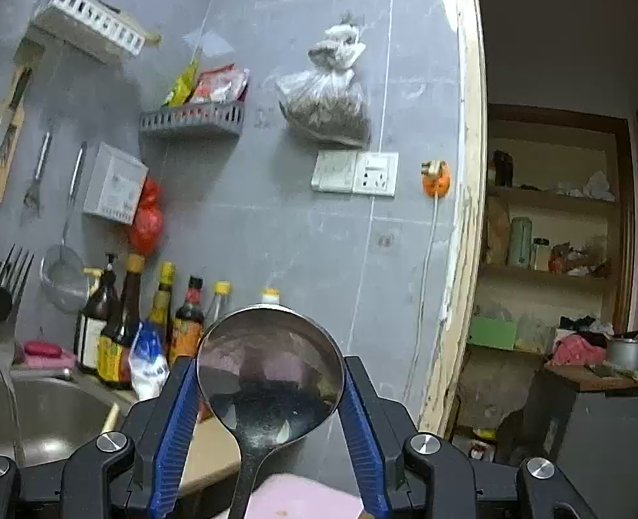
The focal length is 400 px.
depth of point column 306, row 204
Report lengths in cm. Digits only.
81.6
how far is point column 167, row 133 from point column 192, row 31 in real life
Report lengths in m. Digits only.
0.384
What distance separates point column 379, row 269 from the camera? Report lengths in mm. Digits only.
741
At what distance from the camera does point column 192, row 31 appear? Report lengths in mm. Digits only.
1013
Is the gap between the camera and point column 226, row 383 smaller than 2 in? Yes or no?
No.
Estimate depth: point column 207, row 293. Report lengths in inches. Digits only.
34.6
